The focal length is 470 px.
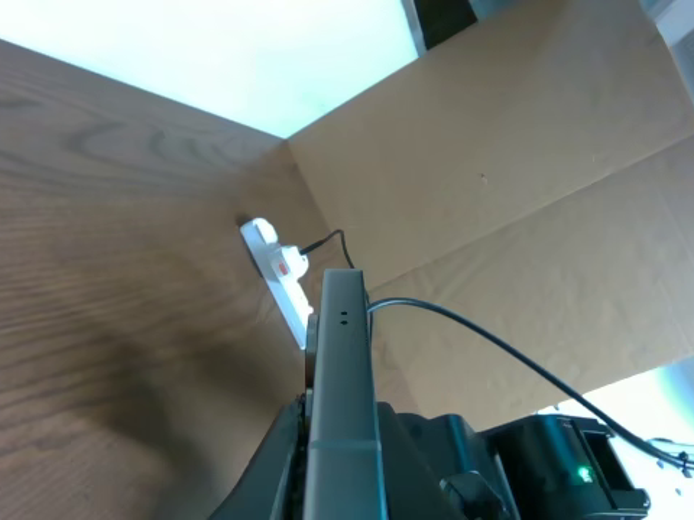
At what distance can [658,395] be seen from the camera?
2.68 meters

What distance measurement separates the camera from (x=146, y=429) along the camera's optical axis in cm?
38.5

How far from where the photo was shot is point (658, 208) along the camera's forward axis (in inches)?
36.80

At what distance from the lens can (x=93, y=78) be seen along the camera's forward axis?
54.2cm

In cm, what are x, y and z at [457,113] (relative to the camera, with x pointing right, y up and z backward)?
(24.2, 32.0, -102.1)

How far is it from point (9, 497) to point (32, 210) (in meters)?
0.22

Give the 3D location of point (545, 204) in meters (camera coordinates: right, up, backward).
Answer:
(0.424, 0.119, -0.995)

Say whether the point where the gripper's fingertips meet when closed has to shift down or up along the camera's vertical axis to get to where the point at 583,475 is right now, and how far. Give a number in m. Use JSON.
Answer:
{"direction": "down", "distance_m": 0.102}

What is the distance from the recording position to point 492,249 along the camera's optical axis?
3.395 feet

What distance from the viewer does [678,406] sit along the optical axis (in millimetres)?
2700

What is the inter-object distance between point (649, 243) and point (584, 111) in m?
0.30

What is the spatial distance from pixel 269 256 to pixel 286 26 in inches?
13.07

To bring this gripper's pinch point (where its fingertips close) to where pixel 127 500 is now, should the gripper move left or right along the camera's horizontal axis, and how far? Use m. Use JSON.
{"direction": "left", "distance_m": 0.160}

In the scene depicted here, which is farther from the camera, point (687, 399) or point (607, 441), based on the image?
point (687, 399)

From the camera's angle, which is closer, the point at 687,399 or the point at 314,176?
the point at 314,176

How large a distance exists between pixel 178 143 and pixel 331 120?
1.673 feet

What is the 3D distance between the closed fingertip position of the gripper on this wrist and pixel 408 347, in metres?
1.03

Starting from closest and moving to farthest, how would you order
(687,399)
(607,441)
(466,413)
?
1. (607,441)
2. (466,413)
3. (687,399)

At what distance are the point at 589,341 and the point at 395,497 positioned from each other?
107.7 centimetres

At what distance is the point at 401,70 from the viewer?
104.3 centimetres

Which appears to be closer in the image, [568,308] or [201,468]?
[201,468]

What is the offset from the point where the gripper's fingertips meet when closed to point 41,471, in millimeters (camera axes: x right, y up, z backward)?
(-194, -100, -201)

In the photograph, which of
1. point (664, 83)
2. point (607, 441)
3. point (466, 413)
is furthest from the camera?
point (466, 413)

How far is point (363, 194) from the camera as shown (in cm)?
109.6

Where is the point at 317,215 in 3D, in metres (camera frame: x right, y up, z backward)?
(-0.068, 0.103, -1.097)

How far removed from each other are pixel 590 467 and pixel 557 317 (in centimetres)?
77.3

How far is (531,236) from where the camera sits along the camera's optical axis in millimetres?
1010
